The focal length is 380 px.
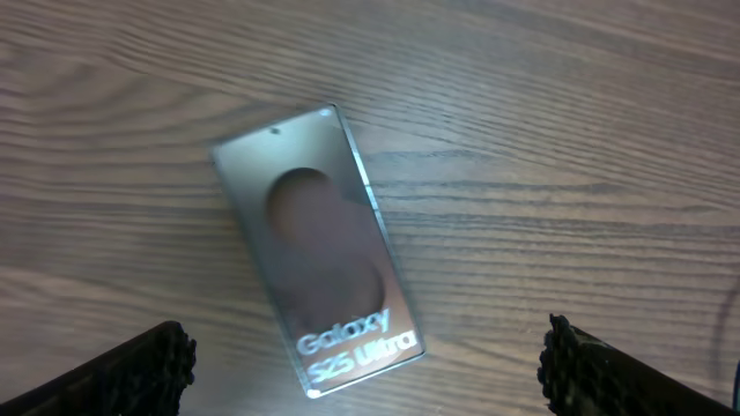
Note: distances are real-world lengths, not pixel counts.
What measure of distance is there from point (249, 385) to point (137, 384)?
177mm

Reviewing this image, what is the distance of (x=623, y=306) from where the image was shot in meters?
0.256

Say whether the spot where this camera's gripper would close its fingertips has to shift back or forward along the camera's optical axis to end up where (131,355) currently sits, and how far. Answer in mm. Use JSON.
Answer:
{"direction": "back", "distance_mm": 20}

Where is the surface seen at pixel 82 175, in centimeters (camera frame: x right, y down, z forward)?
(-16.7, -1.9, 21.5)

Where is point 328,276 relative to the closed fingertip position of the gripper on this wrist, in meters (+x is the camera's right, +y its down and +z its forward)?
(-0.024, 0.007, 0.131)

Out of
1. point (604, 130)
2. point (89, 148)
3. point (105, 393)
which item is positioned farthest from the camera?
point (604, 130)

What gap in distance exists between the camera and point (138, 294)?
0.223 metres

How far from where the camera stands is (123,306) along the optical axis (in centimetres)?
22.3

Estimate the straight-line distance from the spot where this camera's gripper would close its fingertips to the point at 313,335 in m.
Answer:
0.143

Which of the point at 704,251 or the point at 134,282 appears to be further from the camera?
the point at 704,251

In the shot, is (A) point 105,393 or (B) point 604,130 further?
(B) point 604,130

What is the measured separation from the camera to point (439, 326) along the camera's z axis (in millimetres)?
244

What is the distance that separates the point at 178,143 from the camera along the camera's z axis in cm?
21.9

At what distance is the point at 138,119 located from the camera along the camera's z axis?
8.50 inches

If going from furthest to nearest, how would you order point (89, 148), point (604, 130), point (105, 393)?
point (604, 130), point (89, 148), point (105, 393)

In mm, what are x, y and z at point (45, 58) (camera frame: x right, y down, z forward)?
(-182, -84, 209)

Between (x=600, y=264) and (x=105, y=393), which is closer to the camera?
(x=105, y=393)

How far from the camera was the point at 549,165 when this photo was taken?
9.56 inches

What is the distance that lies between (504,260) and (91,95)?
0.877 ft

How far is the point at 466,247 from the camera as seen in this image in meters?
0.241

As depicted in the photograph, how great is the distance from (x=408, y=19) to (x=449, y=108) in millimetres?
59

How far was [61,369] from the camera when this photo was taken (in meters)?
0.222

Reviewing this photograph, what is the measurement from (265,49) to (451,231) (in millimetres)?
158

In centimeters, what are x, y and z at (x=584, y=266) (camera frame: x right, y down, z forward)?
(14.3, 3.9, 25.1)

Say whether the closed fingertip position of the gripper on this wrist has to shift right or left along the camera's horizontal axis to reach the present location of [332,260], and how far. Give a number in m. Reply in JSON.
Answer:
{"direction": "left", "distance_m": 0.022}

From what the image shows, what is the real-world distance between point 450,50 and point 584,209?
0.136m

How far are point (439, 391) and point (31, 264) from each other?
26.0cm
